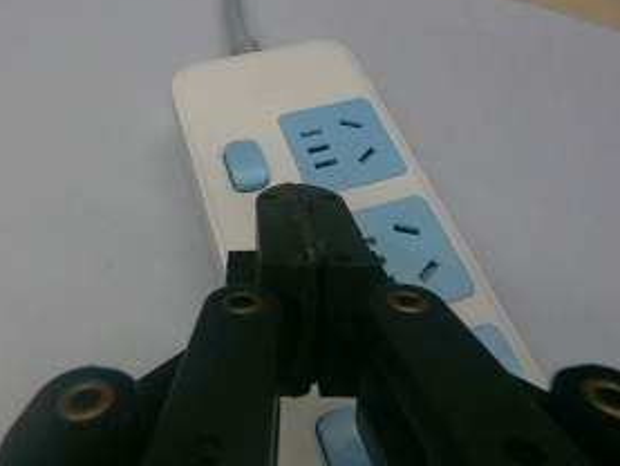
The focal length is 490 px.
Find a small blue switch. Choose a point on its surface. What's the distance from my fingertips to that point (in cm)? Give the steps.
Where the fingertips would meet: at (290, 225), depth ≈ 11.2 cm
Small blue switch: at (245, 166), depth ≈ 15.2 cm
Ahead = object depth − fingertip depth = 15.2 − 11.2 = 4.0 cm
Right of the fingertips ≈ -1.1 cm
Down from the fingertips ≈ -1.6 cm
Total distance = √(ahead² + right² + down²) = √(4.0² + (-1.1)² + (-1.6)²) = 4.4 cm
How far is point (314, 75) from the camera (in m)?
0.18
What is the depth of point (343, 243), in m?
0.08
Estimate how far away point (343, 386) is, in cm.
7.7
